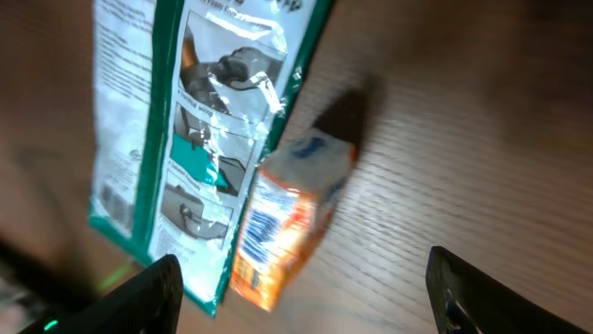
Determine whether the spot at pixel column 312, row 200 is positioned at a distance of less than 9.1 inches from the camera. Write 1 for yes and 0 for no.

1

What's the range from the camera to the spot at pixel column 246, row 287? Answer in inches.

5.8 inches.

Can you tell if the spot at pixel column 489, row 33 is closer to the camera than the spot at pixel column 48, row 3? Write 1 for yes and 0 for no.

1

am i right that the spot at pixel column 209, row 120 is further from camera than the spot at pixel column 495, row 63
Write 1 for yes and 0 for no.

1

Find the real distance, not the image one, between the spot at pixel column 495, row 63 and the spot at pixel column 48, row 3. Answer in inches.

10.7 inches.

